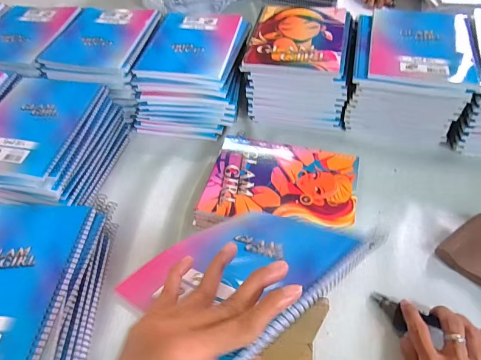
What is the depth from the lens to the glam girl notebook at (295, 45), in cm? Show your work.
Edges: (249, 38), (346, 42)
Physical span across the view ≈ 16.3 cm
Span in the image = sqrt((346 - 249)^2 + (42 - 38)^2) = 97 px
Focal length ≈ 340 px
Distance from the camera = focal length * physical span / span in the image = 340 * 16.3 / 97 = 57.1 cm
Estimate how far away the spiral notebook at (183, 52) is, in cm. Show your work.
Edges: (133, 72), (247, 23)
Physical span across the view ≈ 21.6 cm
Span in the image = sqrt((247 - 133)^2 + (72 - 23)^2) = 124 px
Distance from the camera = focal length * physical span / span in the image = 340 * 21.6 / 124 = 59.2 cm
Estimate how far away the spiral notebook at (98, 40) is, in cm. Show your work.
Edges: (37, 61), (160, 14)
Physical span across the view ≈ 24.0 cm
Span in the image = sqrt((160 - 37)^2 + (61 - 14)^2) = 132 px
Distance from the camera = focal length * physical span / span in the image = 340 * 24.0 / 132 = 61.8 cm
